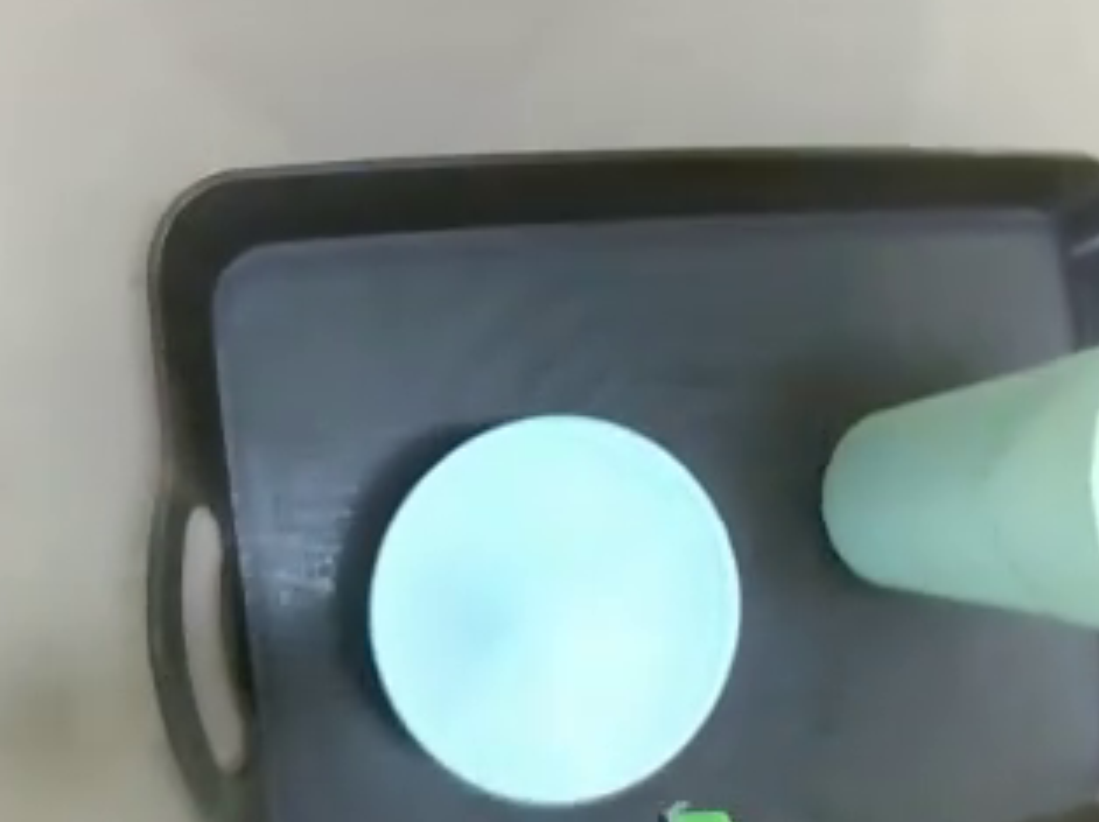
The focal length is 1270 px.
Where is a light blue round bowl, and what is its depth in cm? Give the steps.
Location: (554, 606)
Opposite edges: (420, 744), (692, 472)
Span in the image = sqrt((692 - 420)**2 + (744 - 472)**2) = 385 px
Actual span ~ 11.5 cm
Depth = focal length * actual span / span in the image = 1270 * 11.5 / 385 = 37.9 cm
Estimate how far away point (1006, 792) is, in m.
0.48
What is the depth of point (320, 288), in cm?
41.1
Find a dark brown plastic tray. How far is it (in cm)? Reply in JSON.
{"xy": [309, 327], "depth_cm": 41.0}
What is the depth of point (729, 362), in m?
0.45
